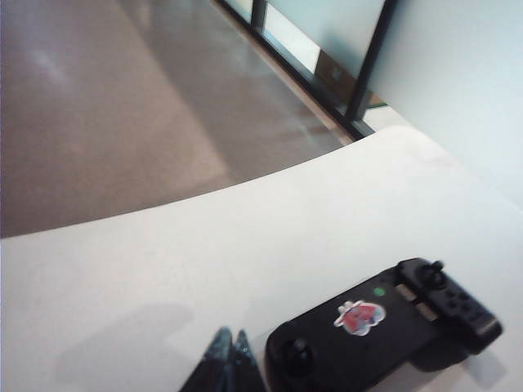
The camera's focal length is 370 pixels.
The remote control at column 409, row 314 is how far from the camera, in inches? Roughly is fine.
14 in
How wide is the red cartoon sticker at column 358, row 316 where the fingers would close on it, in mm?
36 mm
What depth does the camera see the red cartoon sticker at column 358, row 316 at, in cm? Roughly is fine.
35 cm
